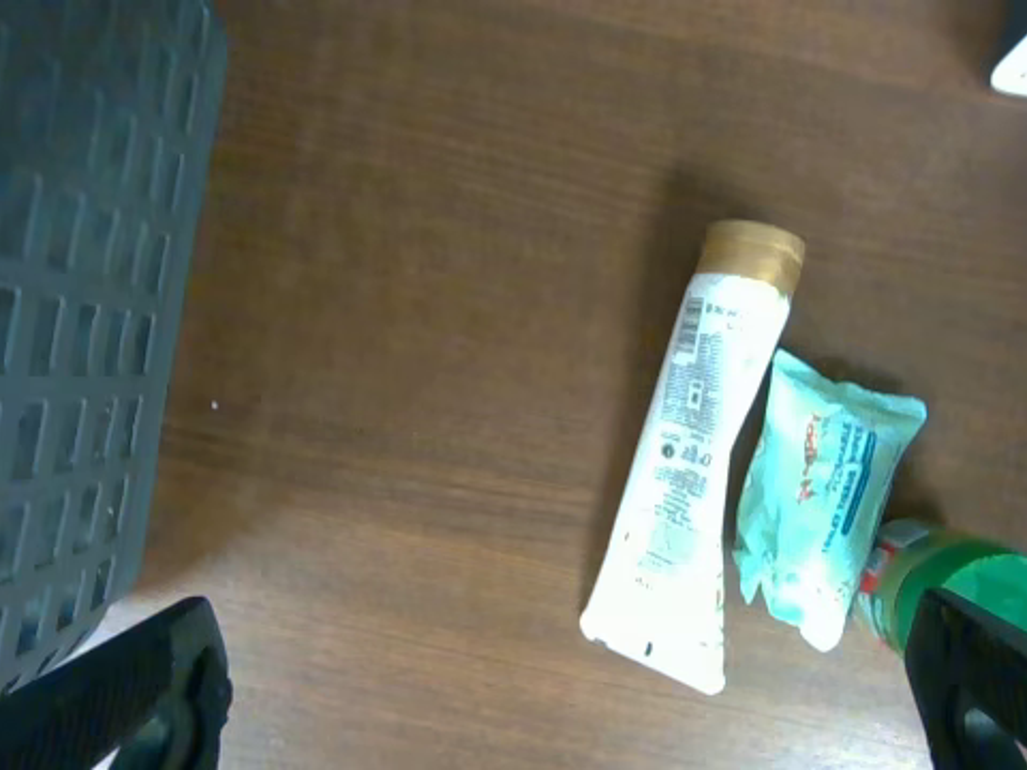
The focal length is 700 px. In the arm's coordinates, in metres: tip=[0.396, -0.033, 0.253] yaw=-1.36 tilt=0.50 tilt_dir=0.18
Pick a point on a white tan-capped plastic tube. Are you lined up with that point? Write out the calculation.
White tan-capped plastic tube: pixel (651, 617)
Going straight down, the gripper lands at: (562, 473)
Offset right in the picture ≈ 0.042 m
Offset up in the picture ≈ -0.065 m
Picture right, in the arm's axes = (cos(yaw), sin(yaw)) = (cos(-1.36), sin(-1.36)) = (0.209, -0.978)
Picture up, in the arm's axes = (-sin(yaw), cos(yaw)) = (0.978, 0.209)
Move = offset right · picture right + offset up · picture up = 0.042 · (0.209, -0.978) + (-0.065) · (0.978, 0.209) = (-0.055, -0.055) m
New position = tip + move = (0.396, -0.033) + (-0.055, -0.055) = (0.341, -0.088) m
Length of the move = √((-0.055)² + (-0.055)²) = 0.078 m
Lined up (within 0.02 m)? 0.078 ≥ 0.02, so no
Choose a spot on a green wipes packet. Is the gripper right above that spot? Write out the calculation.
Green wipes packet: pixel (841, 428)
Going straight down, the gripper lands at: (562, 473)
Offset right in the picture ≈ 0.129 m
Offset up in the picture ≈ 0.024 m
Picture right, in the arm's axes = (cos(yaw), sin(yaw)) = (cos(-1.36), sin(-1.36)) = (0.209, -0.978)
Picture up, in the arm's axes = (-sin(yaw), cos(yaw)) = (0.978, 0.209)
Move = offset right · picture right + offset up · picture up = 0.129 · (0.209, -0.978) + 0.024 · (0.978, 0.209) = (0.050, -0.121) m
New position = tip + move = (0.396, -0.033) + (0.050, -0.121) = (0.446, -0.154) m
Length of the move = √(0.050² + (-0.121)²) = 0.131 m
Lined up (within 0.02 m)? 0.131 ≥ 0.02, so no
